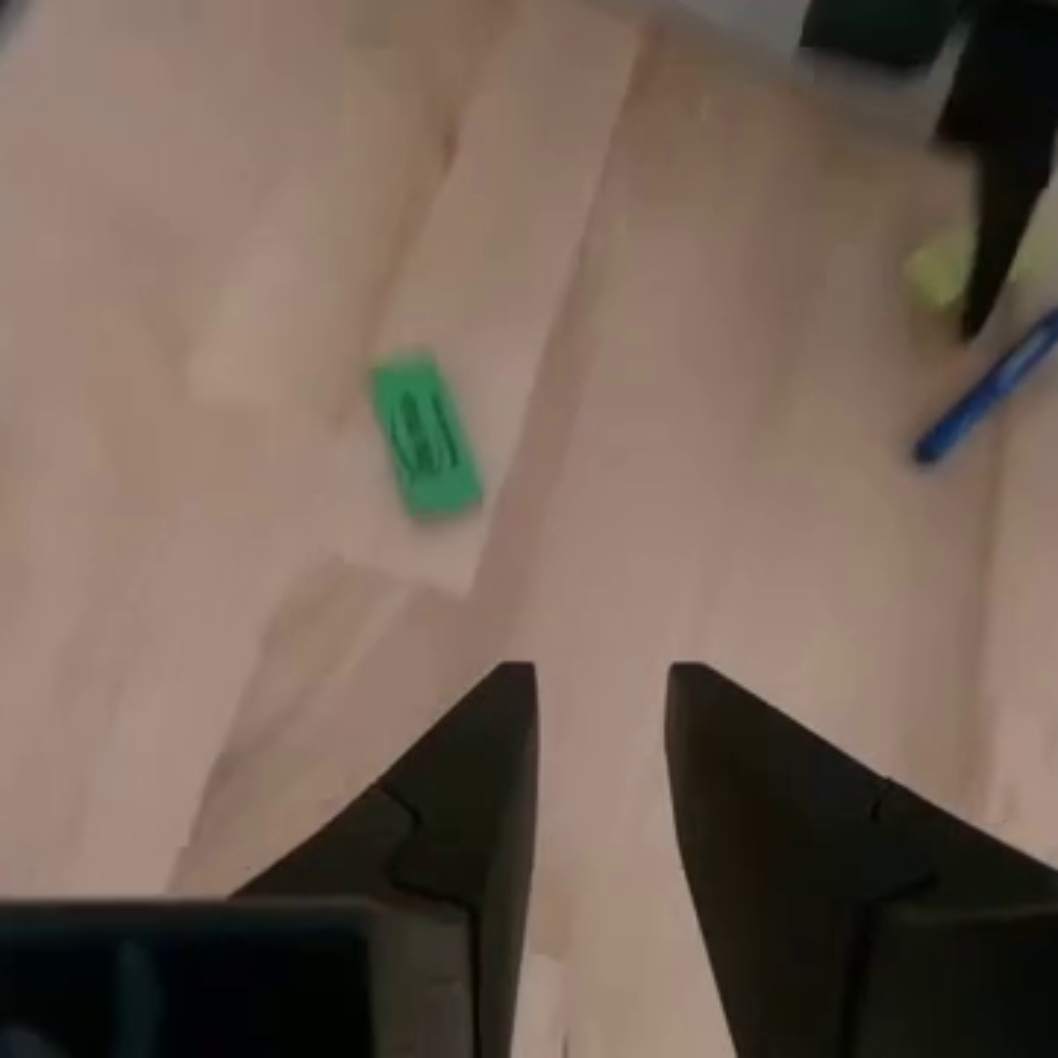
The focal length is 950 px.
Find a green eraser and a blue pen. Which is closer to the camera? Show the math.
Green eraser: pixel (430, 454), depth ≈ 25.8 cm
Blue pen: pixel (1050, 327), depth ≈ 29.6 cm
Compare the depths: 25.8 < 29.6
Closer to the camera: green eraser
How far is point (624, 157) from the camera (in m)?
0.306
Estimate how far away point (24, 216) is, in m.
0.277
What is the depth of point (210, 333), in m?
0.269
